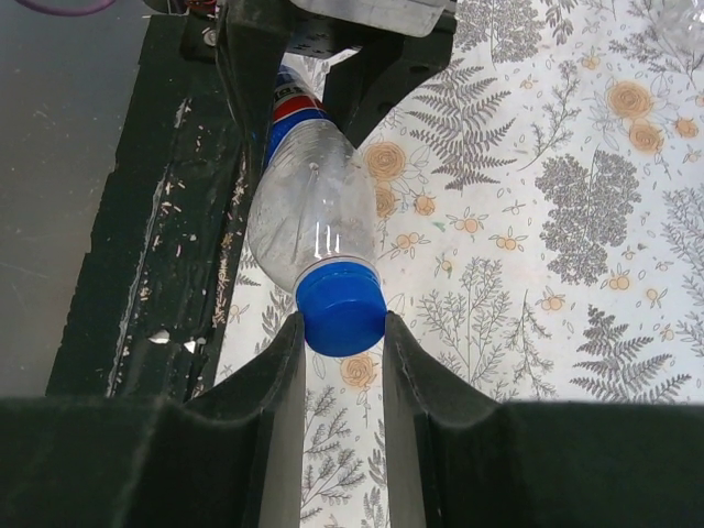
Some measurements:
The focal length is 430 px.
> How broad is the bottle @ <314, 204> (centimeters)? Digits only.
5.3
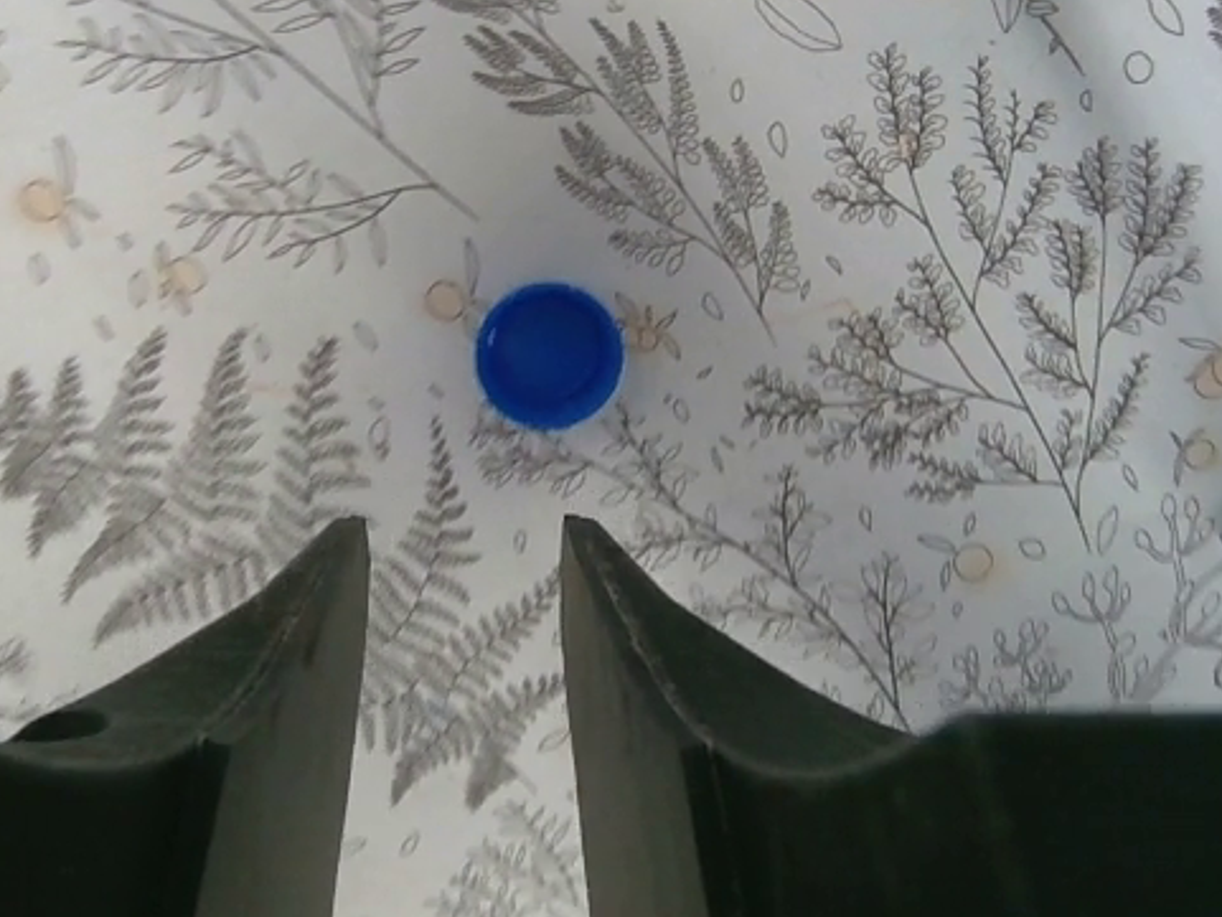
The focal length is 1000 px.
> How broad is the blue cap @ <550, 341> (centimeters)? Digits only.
3.1
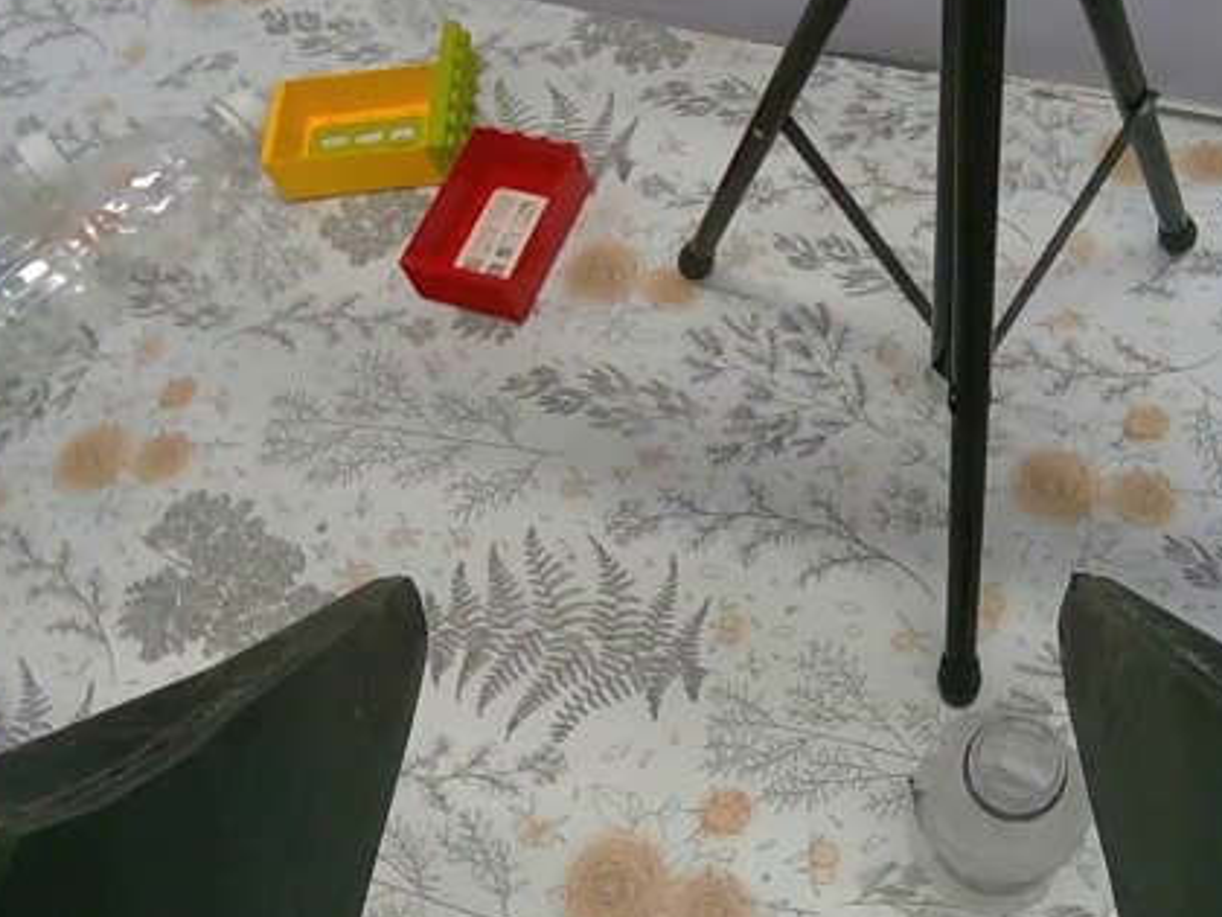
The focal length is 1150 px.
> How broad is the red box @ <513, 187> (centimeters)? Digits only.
7.6
